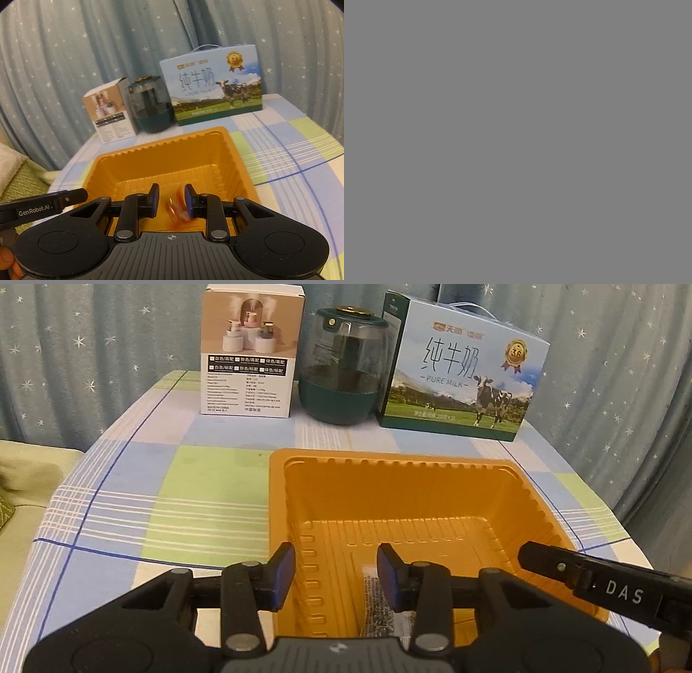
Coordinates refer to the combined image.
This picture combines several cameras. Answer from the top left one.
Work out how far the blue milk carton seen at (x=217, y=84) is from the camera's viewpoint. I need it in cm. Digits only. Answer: 41.1
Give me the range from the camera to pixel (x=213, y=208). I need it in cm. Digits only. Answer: 7.8
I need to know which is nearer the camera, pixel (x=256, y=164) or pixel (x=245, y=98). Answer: pixel (x=256, y=164)
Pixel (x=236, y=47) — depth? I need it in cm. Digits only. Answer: 34.6
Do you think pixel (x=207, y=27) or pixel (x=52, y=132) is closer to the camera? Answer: pixel (x=207, y=27)
